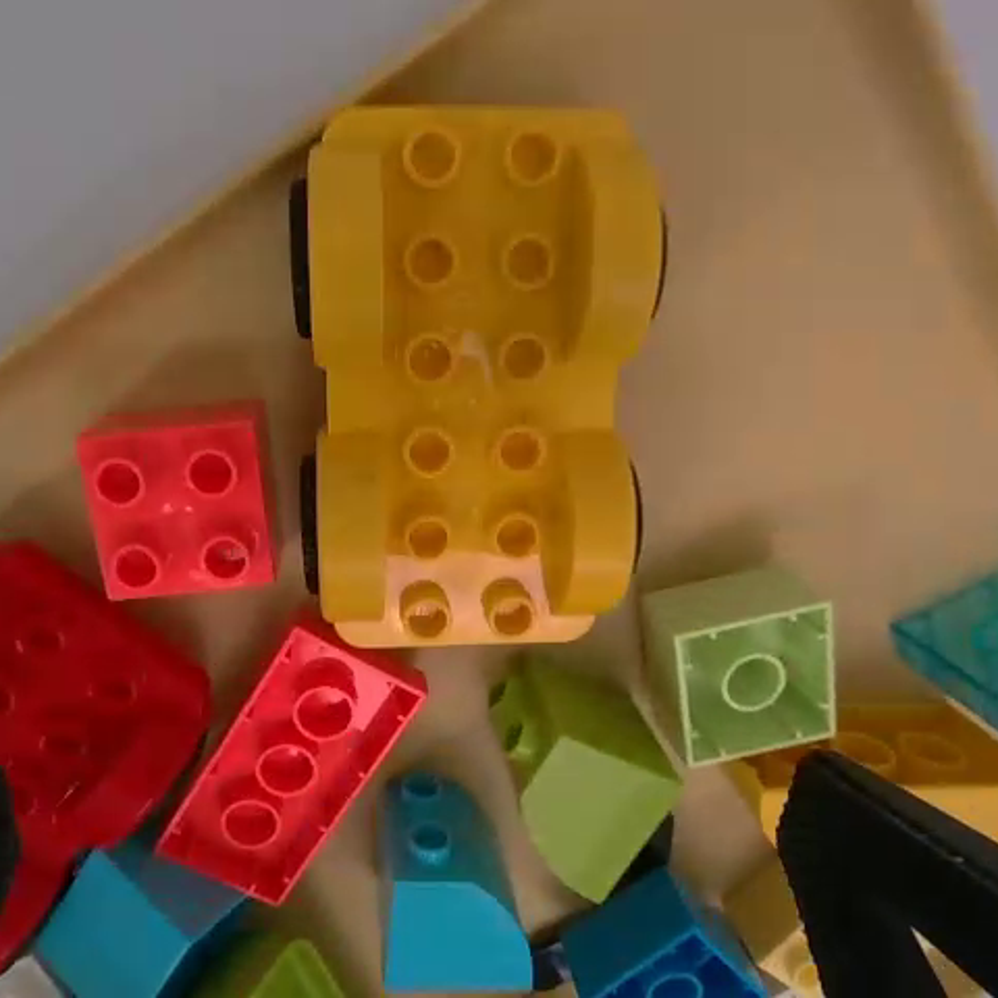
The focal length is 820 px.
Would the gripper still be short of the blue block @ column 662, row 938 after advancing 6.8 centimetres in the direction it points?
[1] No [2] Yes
1
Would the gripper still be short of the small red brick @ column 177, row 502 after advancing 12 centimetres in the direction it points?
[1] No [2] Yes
1
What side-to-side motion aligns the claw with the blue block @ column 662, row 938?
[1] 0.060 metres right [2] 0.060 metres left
1
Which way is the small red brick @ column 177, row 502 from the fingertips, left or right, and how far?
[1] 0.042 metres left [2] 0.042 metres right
1
